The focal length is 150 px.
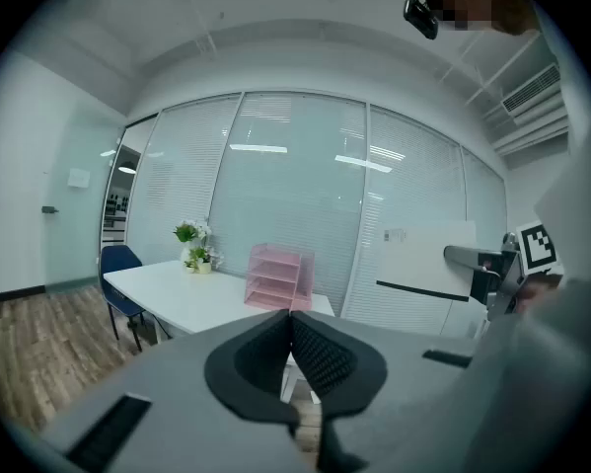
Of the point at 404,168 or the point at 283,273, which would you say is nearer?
the point at 283,273

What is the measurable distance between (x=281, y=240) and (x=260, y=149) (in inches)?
27.71

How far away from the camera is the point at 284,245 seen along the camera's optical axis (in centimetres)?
99.4

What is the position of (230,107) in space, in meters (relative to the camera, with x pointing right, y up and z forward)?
(-0.590, 1.203, 1.057)

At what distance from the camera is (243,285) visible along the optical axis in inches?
34.15

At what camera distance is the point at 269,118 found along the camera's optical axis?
1.02 metres

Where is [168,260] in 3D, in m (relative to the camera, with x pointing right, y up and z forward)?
(-1.099, -0.201, 1.039)

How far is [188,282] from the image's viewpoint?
706 millimetres

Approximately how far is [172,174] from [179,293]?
44.39 inches

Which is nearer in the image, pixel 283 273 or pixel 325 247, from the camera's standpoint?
pixel 283 273

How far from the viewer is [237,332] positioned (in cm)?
7.1

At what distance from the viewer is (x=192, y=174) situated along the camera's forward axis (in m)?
1.05

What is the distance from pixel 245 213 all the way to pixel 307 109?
1.00 metres

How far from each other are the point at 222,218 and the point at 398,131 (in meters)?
1.61

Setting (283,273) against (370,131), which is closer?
(283,273)

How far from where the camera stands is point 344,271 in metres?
0.97

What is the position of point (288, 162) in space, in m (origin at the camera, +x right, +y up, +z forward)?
(-0.047, 0.532, 1.006)

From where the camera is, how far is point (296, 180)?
1001 mm

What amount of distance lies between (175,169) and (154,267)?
2.914 ft

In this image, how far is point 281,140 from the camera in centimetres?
101.4

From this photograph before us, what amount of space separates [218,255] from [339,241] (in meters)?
0.85
